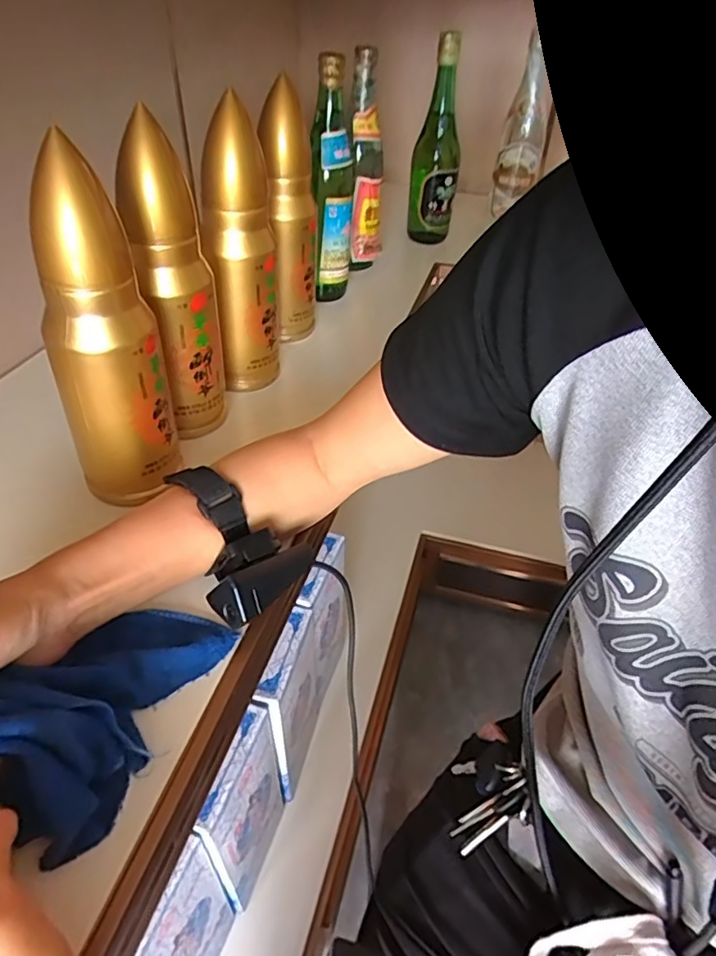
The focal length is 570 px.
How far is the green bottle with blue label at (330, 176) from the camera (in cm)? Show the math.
Edges: (327, 51), (337, 300)
True span: about 29.1 cm
Span in pixels = sqrt((337 - 327)^2 + (300 - 51)^2) = 249 px
Distance = focal length * true span / span in pixels = 570 * 29.1 / 249 = 66.6 cm
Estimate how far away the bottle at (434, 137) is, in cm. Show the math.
Edges: (444, 31), (430, 244)
True span: about 32.0 cm
Span in pixels = sqrt((444 - 430)^2 + (244 - 31)^2) = 213 px
Distance = focal length * true span / span in pixels = 570 * 32.0 / 213 = 85.6 cm
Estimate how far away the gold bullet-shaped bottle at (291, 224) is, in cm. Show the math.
Edges: (278, 74), (306, 337)
True span: about 27.2 cm
Span in pixels = sqrt((306 - 278)^2 + (337 - 74)^2) = 264 px
Distance = focal length * true span / span in pixels = 570 * 27.2 / 264 = 58.7 cm
